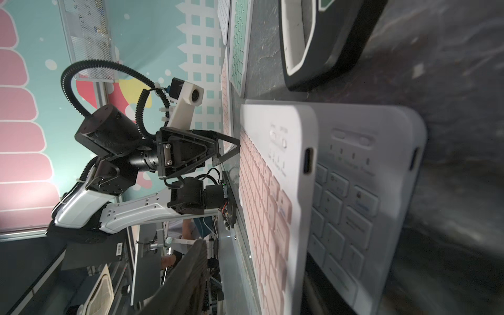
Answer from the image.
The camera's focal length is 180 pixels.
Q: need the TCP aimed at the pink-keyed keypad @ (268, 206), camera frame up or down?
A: up
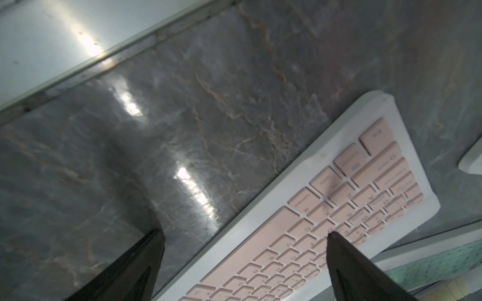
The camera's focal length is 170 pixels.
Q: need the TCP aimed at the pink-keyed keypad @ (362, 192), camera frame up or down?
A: up
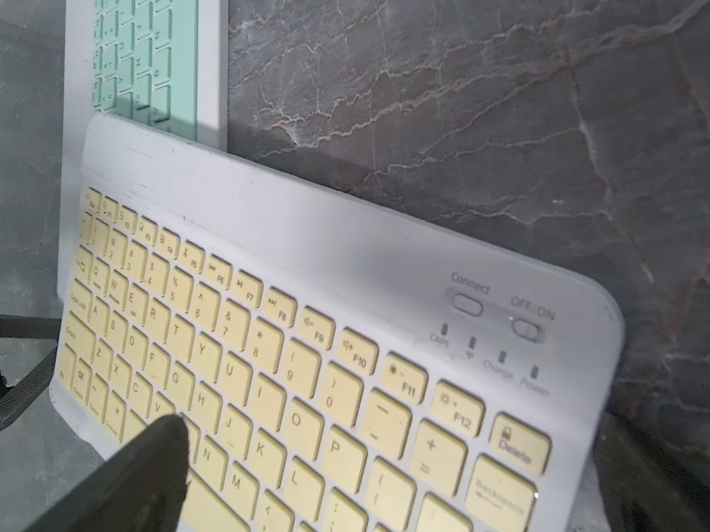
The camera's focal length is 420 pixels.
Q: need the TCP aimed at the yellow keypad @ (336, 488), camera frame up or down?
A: down
